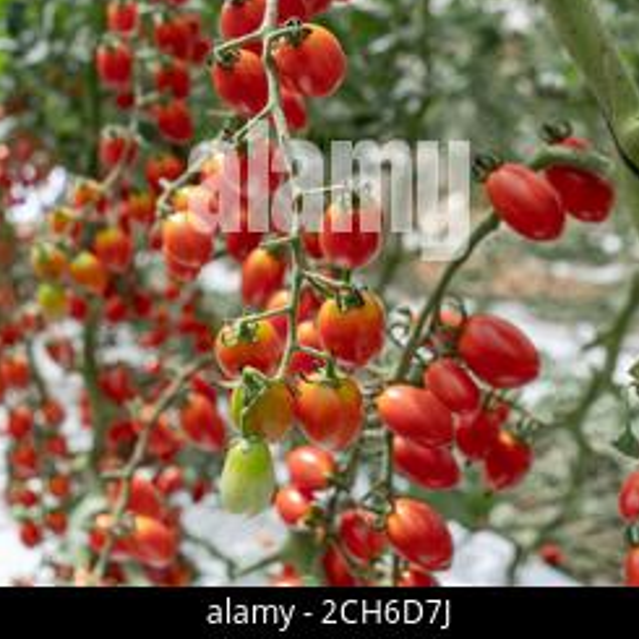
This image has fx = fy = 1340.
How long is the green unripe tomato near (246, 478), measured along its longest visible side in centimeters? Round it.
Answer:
3 cm.
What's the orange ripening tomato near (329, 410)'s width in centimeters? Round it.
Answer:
3 cm.
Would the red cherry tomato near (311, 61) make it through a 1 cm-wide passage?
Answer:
No.
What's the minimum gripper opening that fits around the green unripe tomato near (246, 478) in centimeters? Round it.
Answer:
2 cm.
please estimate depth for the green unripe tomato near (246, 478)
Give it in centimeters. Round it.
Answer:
54 cm.
